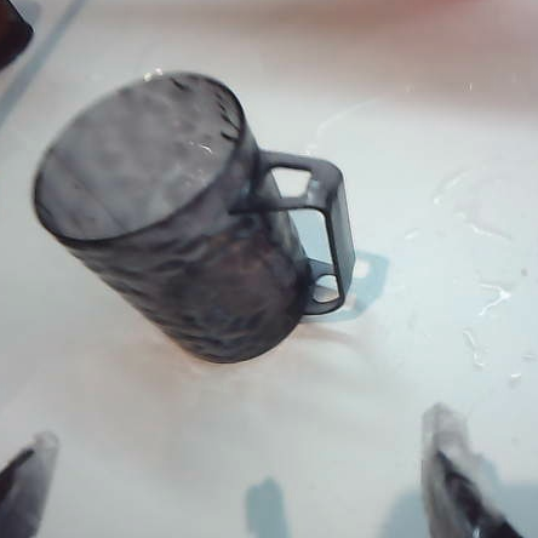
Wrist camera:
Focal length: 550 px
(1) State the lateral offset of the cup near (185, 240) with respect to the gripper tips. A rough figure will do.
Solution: Left by 1 inch
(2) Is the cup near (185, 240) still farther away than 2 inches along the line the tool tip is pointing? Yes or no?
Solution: Yes
